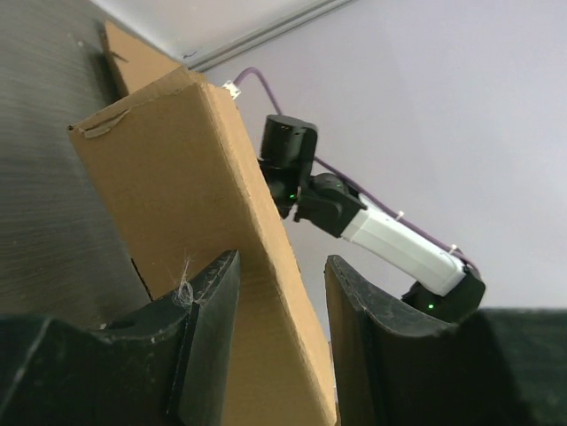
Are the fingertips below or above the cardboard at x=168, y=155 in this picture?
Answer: Below
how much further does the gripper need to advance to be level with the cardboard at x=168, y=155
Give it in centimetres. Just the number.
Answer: 3.0
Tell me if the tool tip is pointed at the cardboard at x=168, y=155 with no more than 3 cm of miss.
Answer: No
